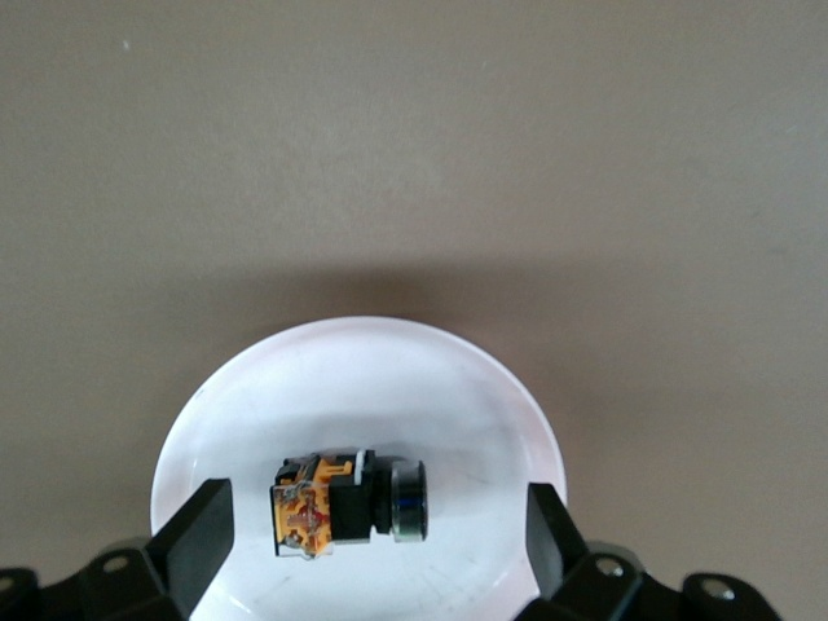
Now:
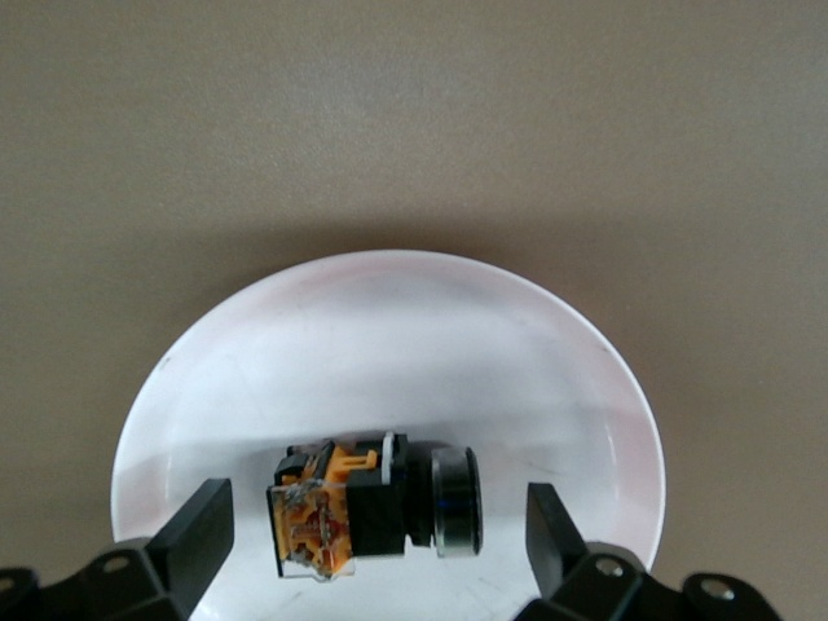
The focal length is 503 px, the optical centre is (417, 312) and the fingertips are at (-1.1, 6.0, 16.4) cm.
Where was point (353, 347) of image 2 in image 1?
[336, 383]
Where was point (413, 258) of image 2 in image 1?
[382, 322]
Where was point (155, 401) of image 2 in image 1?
[187, 422]
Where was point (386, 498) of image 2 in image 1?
[357, 496]
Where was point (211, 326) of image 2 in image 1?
[232, 368]
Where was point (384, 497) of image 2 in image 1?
[356, 495]
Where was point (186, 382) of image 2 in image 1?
[211, 408]
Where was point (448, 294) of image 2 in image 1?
[407, 346]
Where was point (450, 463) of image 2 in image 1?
[406, 472]
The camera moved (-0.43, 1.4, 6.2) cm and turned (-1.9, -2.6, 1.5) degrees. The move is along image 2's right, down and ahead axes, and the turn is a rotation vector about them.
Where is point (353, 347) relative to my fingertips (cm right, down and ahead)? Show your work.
Match in image 1: (336, 383)
Lens distortion: small
With the camera's turn undone = (336, 383) rotated by (1.9, 2.6, -1.5) degrees = (361, 367)
Disparity in y = 367 − 347 = 20 px
Pixels from centre = 367 − 312 = 55 px
Depth = (focal length × move down − pixels from centre × move ahead) / disparity = (503 × 1.4 − 55 × 6.2) / 20 = (704.2 − 341) / 20 = 363.2 / 20 = 18.2 cm
Right of the camera = (x − centre x) × depth / focal length = (353 − 417) × 18.2 / 503 = -2.3 cm
Down from the camera = (y − centre y) × depth / focal length = (347 − 312) × 18.2 / 503 = 1.3 cm
Offset = (right, down, depth) − fingertips = (-2.3, 1.3, 18.2) − (-1.1, 6.0, 16.4) = (-1.2, -4.7, 1.8) cm
Between the fingers? no
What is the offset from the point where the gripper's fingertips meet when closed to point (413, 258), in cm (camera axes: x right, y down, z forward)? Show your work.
Match in image 1: (382, 322)
Lens distortion: small
With the camera's turn undone = (382, 322) rotated by (1.9, 2.6, -1.5) degrees = (405, 306)
Disparity in y = 306 − 258 = 48 px
Pixels from centre = 306 − 312 = -6 px
Depth = (focal length × move down − pixels from centre × move ahead) / disparity = (503 × 1.4 − (-6) × 6.2) / 48 = (704.2 − (-37.2)) / 48 = 741.4 / 48 = 15.4 cm
Right of the camera = (x − centre x) × depth / focal length = (413 − 417) × 15.4 / 503 = -0.1 cm
Down from the camera = (y − centre y) × depth / focal length = (258 − 312) × 15.4 / 503 = -1.7 cm
Offset = (right, down, depth) − fingertips = (-0.1, -1.7, 15.4) − (-1.1, 6.0, 16.4) = (1.0, -7.7, -1.0) cm
Between the fingers? no
